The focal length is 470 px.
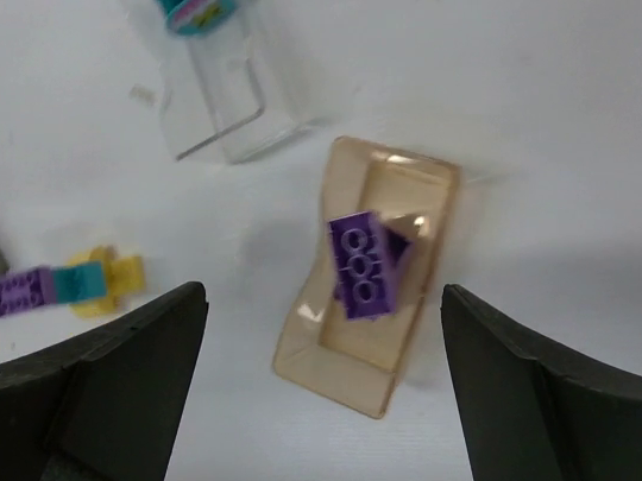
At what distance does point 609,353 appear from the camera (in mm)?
287

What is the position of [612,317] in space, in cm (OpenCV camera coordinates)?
(18.4, 4.9, 28.6)

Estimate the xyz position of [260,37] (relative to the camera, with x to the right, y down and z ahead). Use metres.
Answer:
(-0.049, -0.165, 0.376)

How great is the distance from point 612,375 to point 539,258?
24.5 cm

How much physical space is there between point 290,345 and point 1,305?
0.226 meters

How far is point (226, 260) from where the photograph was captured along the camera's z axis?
1.291 ft

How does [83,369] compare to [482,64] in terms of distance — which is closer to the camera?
[83,369]

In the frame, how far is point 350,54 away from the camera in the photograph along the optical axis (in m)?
0.348

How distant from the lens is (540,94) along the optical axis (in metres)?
0.299

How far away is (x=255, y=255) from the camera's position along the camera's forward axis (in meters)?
0.383

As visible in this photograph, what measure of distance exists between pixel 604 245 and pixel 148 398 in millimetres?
284

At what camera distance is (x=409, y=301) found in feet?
1.098

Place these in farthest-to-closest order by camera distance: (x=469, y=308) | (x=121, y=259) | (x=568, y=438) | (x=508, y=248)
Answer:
1. (x=121, y=259)
2. (x=508, y=248)
3. (x=469, y=308)
4. (x=568, y=438)

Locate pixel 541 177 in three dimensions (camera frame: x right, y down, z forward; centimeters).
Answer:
(14.5, -4.2, 30.0)

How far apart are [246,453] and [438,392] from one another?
6.77 inches

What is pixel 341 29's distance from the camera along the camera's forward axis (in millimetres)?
349

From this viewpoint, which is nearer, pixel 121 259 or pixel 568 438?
pixel 568 438

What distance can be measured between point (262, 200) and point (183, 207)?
0.254 ft

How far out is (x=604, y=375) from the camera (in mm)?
76

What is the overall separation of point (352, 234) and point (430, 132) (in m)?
0.104

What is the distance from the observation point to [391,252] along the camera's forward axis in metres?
0.292

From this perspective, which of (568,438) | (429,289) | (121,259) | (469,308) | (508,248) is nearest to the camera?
(568,438)
